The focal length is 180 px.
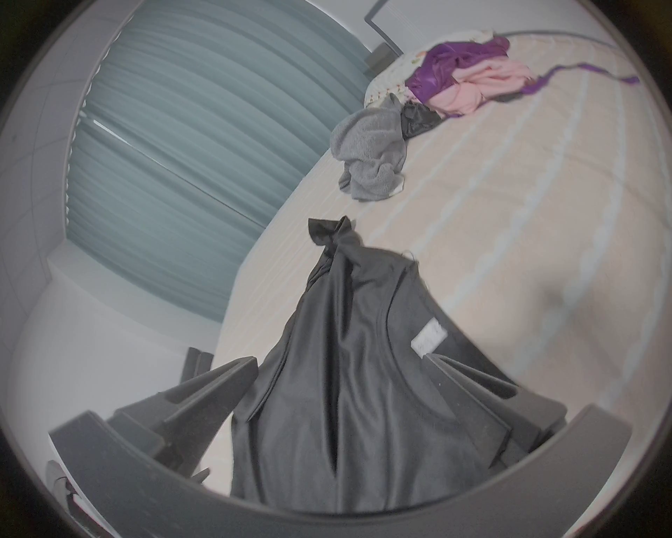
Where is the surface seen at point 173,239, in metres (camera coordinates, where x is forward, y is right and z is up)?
(1.392, -1.586, 0.289)

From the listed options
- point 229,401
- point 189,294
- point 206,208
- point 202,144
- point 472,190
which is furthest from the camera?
point 189,294

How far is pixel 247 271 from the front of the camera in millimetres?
1008

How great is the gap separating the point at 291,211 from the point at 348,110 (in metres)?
1.02

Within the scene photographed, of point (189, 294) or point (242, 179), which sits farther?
point (189, 294)

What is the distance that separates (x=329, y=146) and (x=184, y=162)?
1.18 m

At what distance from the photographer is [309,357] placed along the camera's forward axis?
248 millimetres

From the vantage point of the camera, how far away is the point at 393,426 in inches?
4.81

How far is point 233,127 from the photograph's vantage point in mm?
1014

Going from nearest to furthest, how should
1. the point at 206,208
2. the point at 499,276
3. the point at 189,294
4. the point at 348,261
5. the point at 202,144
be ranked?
the point at 499,276 < the point at 348,261 < the point at 202,144 < the point at 206,208 < the point at 189,294

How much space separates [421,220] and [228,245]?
70.33 inches

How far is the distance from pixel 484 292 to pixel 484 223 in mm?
72

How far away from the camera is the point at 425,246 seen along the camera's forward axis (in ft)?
0.64

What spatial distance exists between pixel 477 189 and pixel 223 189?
65.05 inches

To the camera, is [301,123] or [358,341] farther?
[301,123]

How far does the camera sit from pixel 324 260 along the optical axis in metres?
0.31

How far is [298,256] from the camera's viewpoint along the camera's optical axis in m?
0.47

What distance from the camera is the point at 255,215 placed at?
1481 mm

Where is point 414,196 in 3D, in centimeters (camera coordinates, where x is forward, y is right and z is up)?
(24.3, 11.6, 10.6)

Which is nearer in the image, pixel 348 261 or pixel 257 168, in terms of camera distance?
pixel 348 261

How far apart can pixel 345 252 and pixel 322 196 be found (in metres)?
0.38

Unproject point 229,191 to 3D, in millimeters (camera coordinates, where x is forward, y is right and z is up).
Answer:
(1301, -876, 641)

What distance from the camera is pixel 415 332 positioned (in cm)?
15.8
